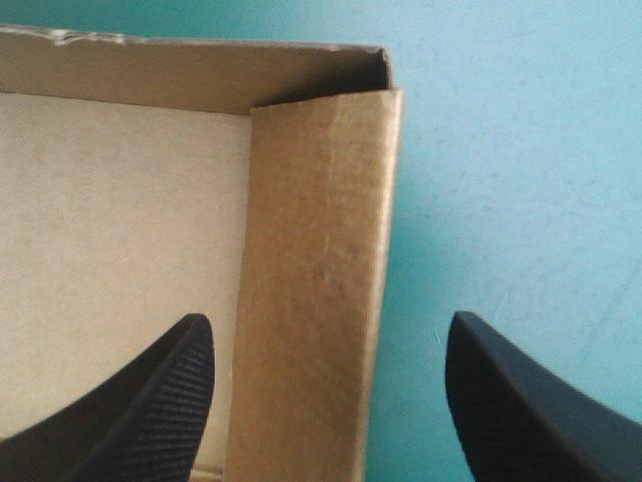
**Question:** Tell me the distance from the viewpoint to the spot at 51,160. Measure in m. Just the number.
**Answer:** 0.234

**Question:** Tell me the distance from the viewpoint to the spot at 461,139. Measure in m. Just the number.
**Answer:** 0.216

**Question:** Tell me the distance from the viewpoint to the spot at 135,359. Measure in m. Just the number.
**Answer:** 0.096

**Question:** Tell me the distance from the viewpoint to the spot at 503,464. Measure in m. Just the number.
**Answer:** 0.089

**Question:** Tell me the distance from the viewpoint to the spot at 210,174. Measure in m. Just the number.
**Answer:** 0.227

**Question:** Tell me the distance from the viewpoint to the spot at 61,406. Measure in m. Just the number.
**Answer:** 0.244

